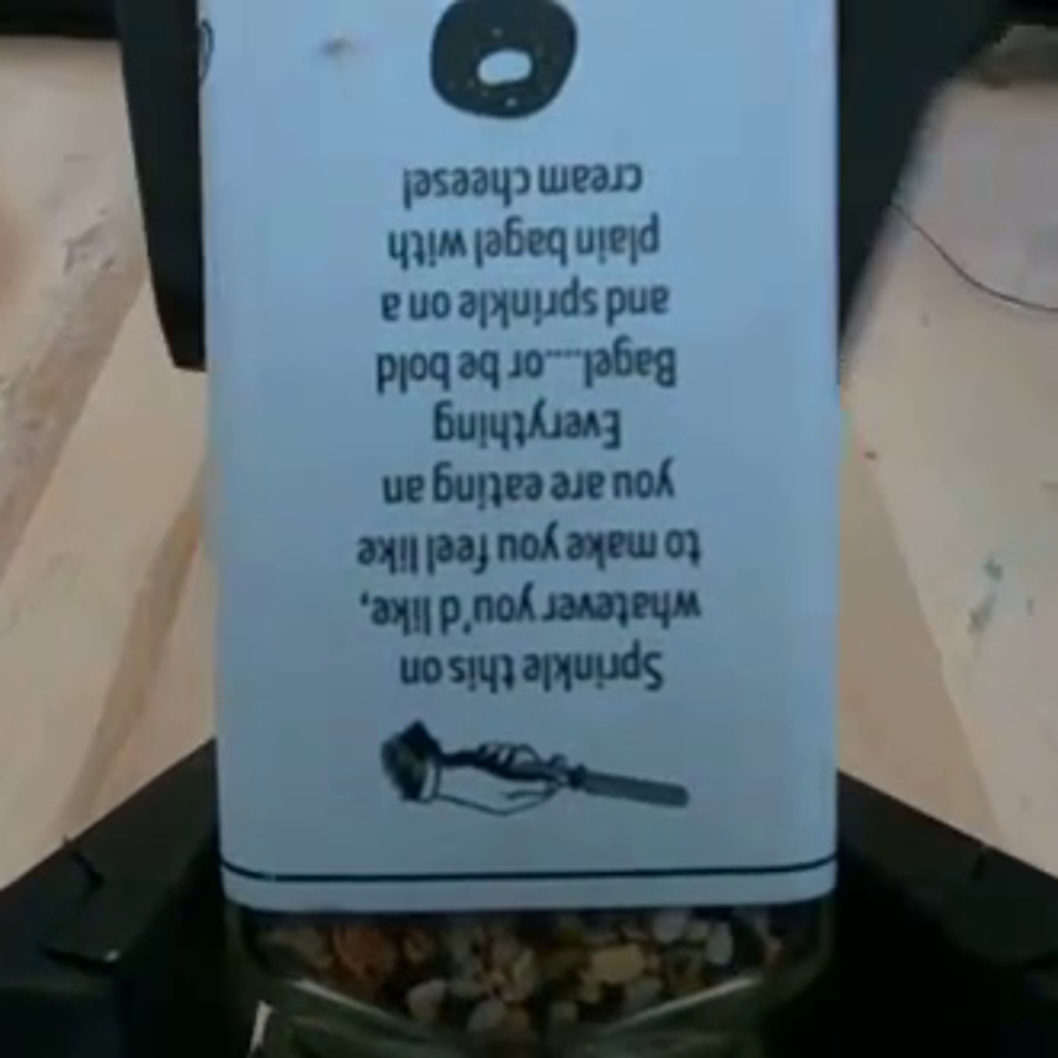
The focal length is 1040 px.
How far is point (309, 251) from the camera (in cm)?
6.6
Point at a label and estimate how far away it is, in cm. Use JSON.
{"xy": [524, 242], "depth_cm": 6.5}
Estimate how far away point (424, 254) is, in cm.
6.6
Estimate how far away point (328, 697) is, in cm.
6.7
